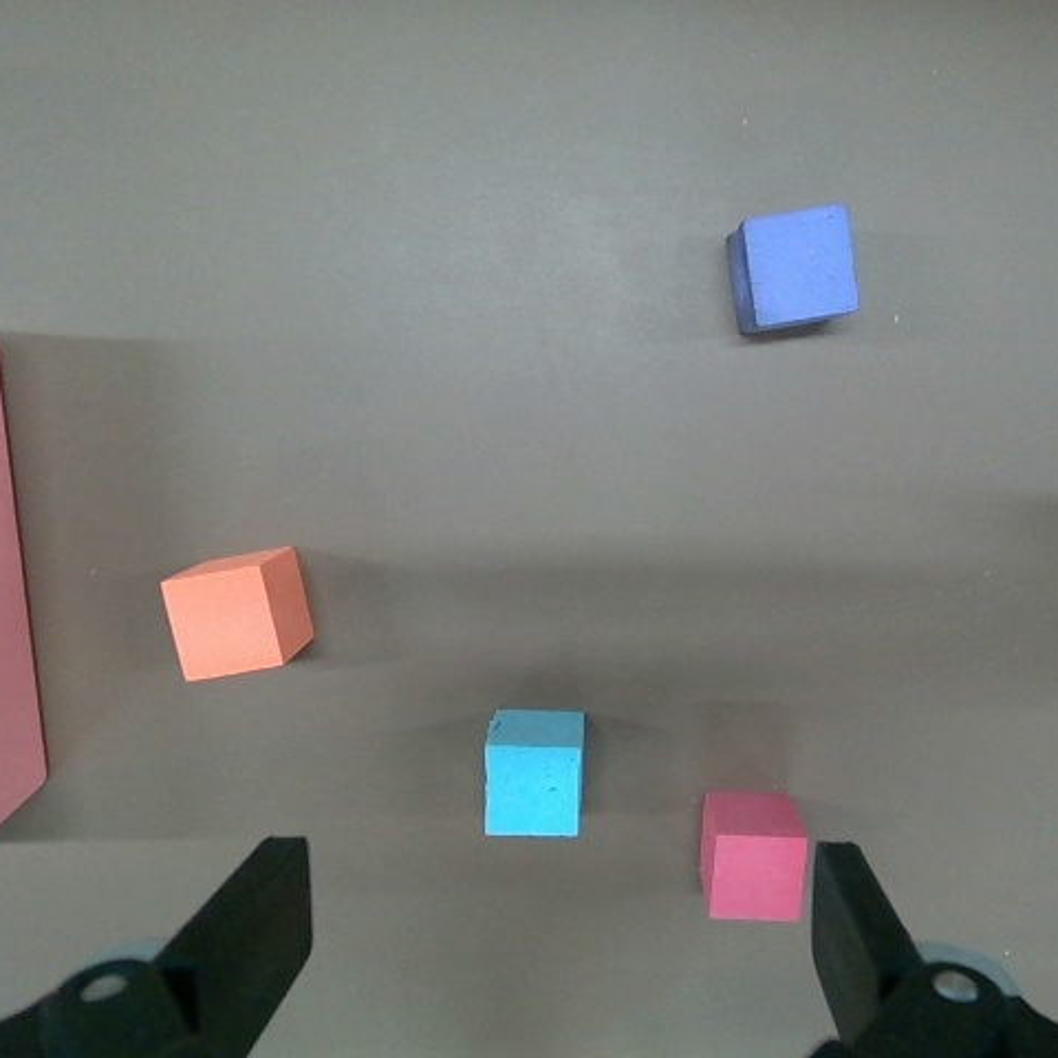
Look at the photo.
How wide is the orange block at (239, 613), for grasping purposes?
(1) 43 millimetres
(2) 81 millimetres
2

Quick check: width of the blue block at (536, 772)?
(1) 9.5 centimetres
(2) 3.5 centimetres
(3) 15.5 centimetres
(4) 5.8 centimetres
4

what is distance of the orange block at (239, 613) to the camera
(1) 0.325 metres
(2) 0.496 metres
2

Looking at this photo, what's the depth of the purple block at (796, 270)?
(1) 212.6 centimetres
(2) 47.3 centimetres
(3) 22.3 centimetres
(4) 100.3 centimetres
2

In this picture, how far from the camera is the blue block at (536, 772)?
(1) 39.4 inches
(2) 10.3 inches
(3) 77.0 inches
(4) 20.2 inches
4

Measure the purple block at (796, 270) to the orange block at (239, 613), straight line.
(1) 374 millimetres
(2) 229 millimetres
1

